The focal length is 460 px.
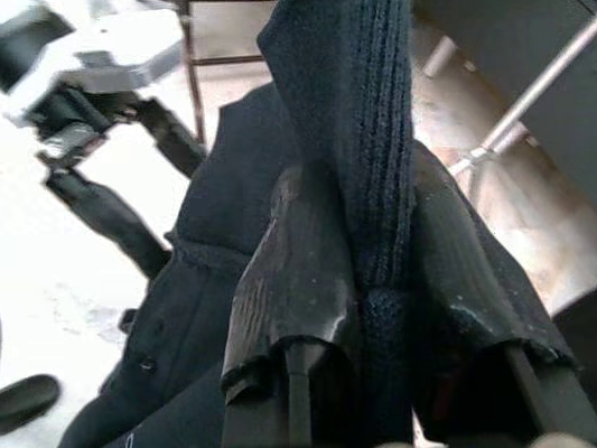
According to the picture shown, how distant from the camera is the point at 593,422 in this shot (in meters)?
0.064

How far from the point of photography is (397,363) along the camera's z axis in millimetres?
61

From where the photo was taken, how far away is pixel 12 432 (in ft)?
2.565

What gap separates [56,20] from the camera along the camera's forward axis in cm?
23.8

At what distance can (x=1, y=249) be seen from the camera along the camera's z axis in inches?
35.43

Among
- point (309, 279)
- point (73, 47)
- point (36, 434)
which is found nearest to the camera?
point (309, 279)

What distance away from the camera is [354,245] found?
6.3cm

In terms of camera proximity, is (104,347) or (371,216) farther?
(104,347)

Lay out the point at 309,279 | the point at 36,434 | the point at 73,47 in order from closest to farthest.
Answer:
the point at 309,279, the point at 73,47, the point at 36,434

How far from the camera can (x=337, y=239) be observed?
6.1 cm

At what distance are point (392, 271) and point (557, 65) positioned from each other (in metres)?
0.924

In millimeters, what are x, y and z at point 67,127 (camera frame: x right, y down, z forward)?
(-115, -48, 226)

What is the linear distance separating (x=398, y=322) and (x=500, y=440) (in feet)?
0.071

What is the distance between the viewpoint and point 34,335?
2.796 ft

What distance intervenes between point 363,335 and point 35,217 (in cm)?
104.2

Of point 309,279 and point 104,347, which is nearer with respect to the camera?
point 309,279

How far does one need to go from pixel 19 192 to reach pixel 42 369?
0.373 m

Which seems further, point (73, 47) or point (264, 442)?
point (73, 47)

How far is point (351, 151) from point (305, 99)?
3.5 centimetres

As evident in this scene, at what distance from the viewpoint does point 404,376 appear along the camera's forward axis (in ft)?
0.201

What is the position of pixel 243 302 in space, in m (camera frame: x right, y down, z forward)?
(-0.007, 0.010, 0.060)

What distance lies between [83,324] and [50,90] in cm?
77.4

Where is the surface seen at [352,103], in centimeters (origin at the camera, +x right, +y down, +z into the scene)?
(0.8, -1.7, 6.3)
